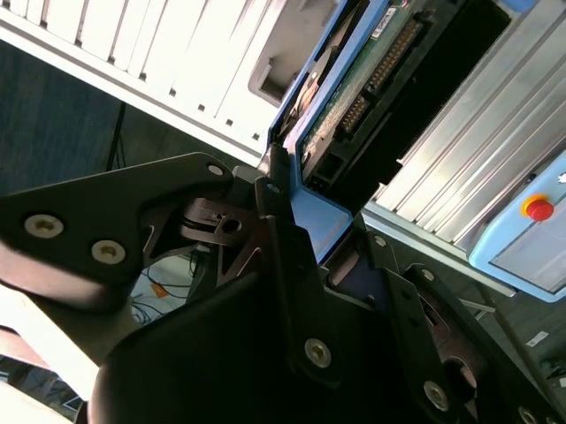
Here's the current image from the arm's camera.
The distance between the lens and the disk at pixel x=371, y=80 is 11.8 centimeters.
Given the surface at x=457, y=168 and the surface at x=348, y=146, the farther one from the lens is the surface at x=457, y=168.
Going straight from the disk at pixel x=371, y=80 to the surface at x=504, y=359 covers 9.5 centimeters.
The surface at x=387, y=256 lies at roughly 12.5 centimeters from the camera.
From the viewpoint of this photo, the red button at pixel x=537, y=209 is 45.7 centimeters away.
